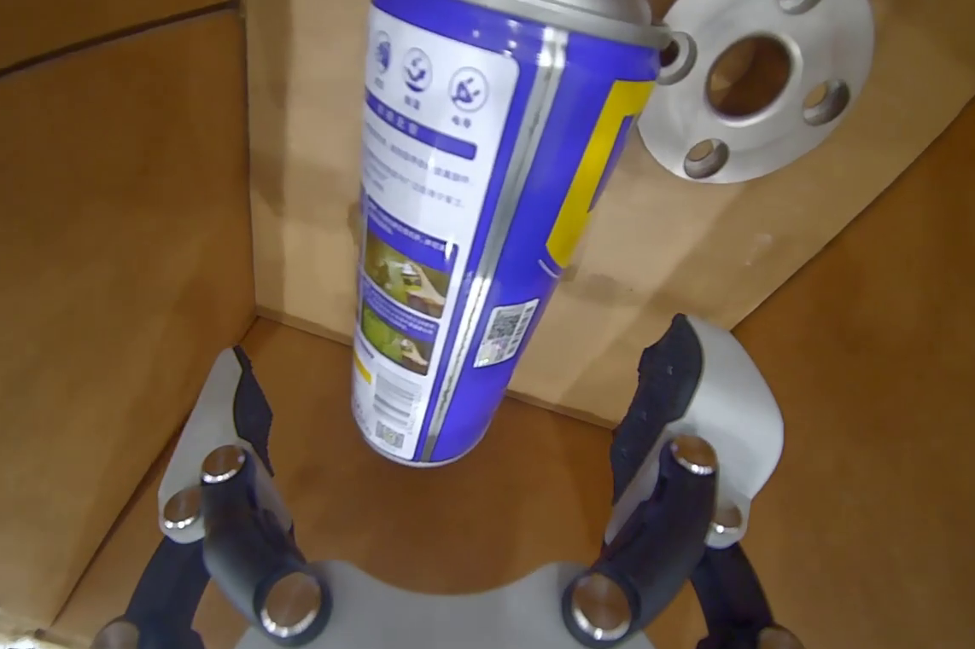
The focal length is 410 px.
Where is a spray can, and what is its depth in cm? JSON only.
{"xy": [513, 42], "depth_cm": 6.4}
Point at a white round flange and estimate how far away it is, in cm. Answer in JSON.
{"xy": [824, 26], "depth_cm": 8.5}
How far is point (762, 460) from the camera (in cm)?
7.9
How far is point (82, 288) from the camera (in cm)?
9.7
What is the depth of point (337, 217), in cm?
16.6
